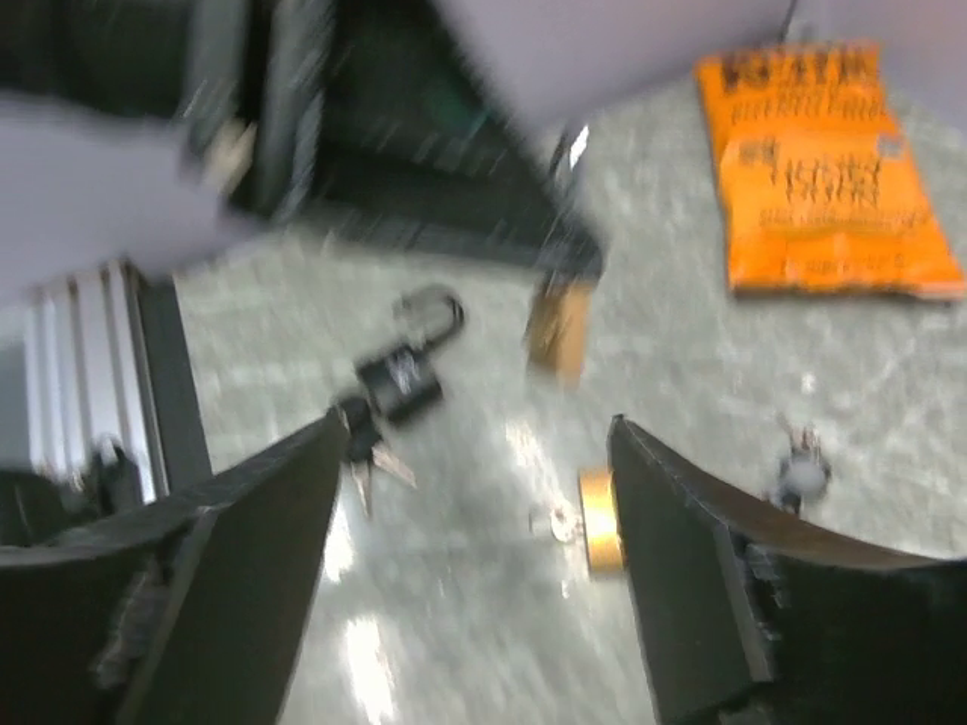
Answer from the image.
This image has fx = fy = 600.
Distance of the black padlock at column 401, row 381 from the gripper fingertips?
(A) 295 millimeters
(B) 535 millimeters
A
